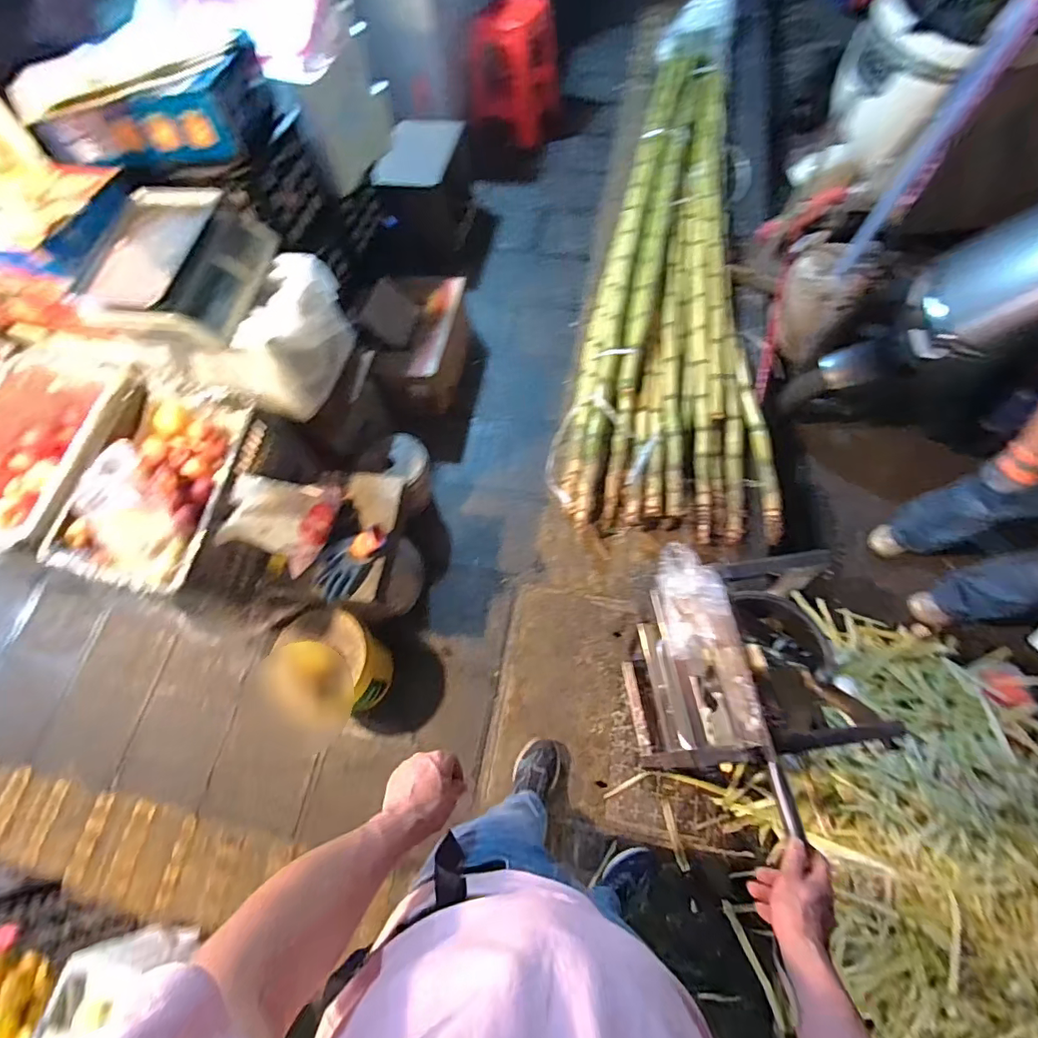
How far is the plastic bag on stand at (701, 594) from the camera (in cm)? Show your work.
Edges: (673, 542), (707, 659)
Actual size ≈ 19.0 cm
Size in pixels = √((707 - 673)² + (659 - 542)²) = 122 px
Focal length ≈ 510 px
Depth = focal length × actual size / size in pixels = 510 × 19.0 / 122 = 79.4 cm
